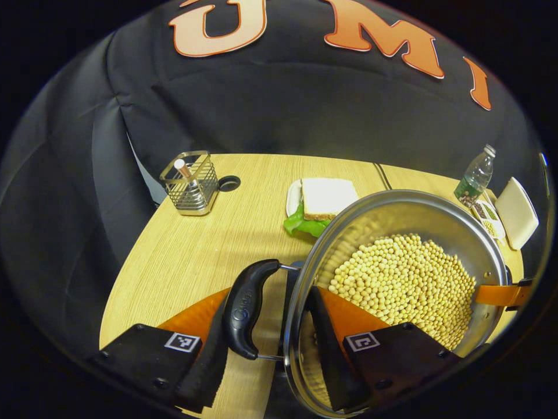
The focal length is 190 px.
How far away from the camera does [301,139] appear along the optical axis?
501mm

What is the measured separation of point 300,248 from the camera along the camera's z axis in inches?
12.62

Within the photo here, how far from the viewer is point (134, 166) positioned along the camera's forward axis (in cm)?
53.4

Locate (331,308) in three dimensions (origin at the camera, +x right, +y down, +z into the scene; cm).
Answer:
(3.6, 7.5, 10.6)

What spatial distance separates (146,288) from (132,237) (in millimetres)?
481

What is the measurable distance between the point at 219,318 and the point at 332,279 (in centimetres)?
12.7

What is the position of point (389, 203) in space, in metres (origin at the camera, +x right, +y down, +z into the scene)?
(0.121, -0.008, 0.177)

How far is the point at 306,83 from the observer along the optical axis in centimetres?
37.4

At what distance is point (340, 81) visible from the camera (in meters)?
0.360

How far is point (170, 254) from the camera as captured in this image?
0.990 ft

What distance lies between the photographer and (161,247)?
0.313 m

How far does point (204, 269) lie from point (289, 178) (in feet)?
1.054

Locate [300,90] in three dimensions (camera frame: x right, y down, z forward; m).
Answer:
(0.061, -0.351, 0.389)

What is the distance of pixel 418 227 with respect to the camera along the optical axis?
191 mm

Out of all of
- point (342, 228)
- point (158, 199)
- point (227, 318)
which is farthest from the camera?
point (158, 199)

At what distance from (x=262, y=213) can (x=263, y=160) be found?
9.23 inches

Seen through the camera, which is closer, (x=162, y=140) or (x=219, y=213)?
(x=219, y=213)

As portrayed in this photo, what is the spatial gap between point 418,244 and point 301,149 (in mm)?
448

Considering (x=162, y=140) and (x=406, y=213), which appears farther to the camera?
(x=162, y=140)

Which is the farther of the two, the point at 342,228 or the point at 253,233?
the point at 253,233

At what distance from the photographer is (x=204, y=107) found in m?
0.435

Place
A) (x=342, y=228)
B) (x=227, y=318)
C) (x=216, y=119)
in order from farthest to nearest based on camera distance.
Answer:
(x=216, y=119) → (x=342, y=228) → (x=227, y=318)

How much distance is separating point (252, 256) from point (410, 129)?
589 millimetres
